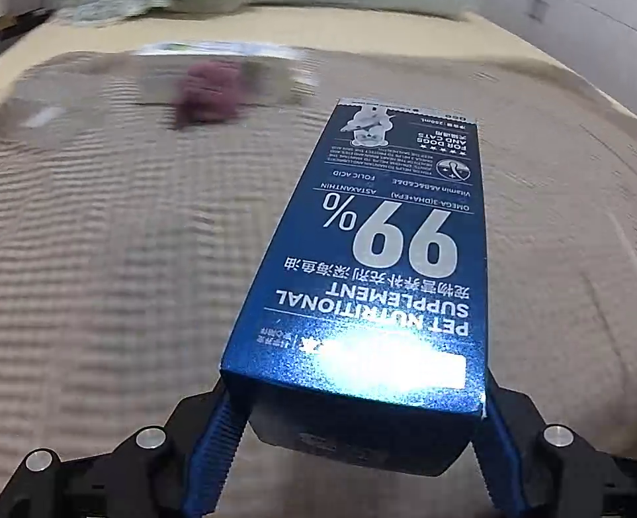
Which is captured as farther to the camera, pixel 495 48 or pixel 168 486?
pixel 495 48

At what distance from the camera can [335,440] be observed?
0.312ft

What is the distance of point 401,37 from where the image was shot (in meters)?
0.910

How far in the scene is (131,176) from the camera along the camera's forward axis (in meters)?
0.342

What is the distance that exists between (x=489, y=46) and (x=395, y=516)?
47.75 inches

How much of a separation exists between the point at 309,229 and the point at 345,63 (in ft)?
2.128

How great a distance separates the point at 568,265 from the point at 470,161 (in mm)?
278

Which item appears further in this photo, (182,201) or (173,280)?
(182,201)

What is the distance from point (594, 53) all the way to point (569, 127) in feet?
3.892

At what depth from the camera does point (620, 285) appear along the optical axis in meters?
0.318

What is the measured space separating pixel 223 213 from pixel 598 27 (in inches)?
72.24

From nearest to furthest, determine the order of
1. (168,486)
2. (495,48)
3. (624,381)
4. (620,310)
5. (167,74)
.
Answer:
(168,486) < (624,381) < (620,310) < (167,74) < (495,48)

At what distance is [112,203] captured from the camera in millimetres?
313

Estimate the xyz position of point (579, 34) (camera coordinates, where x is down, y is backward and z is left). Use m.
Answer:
(-1.016, -1.356, -1.151)

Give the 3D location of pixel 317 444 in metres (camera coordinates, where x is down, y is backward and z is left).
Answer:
(0.048, -0.100, 0.001)

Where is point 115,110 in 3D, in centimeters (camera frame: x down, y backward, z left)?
(-17.8, -43.1, 25.0)

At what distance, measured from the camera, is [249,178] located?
0.358 m

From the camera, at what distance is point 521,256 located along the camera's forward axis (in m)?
0.330

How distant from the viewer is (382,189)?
114mm

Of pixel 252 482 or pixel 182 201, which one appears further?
pixel 182 201

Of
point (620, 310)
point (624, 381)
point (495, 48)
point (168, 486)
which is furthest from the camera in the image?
point (495, 48)

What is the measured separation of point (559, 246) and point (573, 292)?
0.207 feet

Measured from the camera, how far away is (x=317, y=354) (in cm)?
8.4
